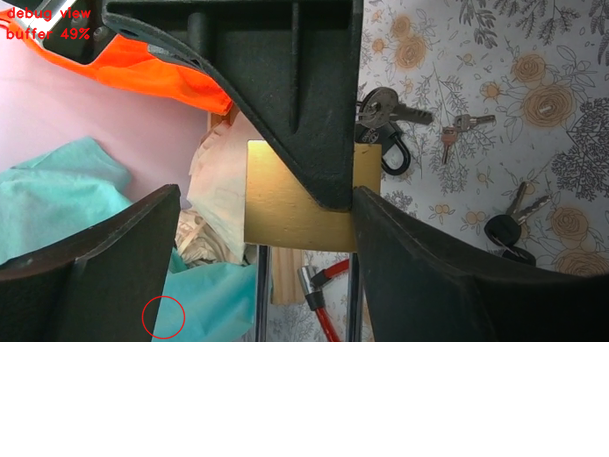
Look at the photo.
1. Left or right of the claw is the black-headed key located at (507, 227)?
Right
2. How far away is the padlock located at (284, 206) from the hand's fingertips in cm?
1.3 centimetres
